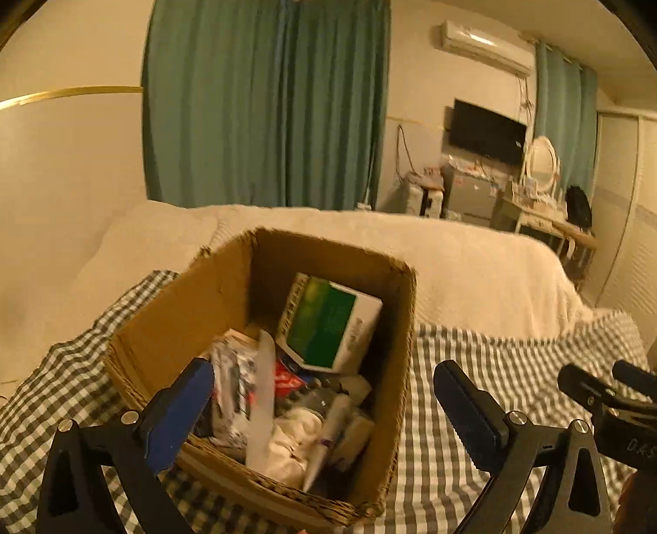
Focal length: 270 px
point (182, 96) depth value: 80.7 cm
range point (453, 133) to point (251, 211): 193.7 cm
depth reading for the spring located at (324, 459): No spring in this image
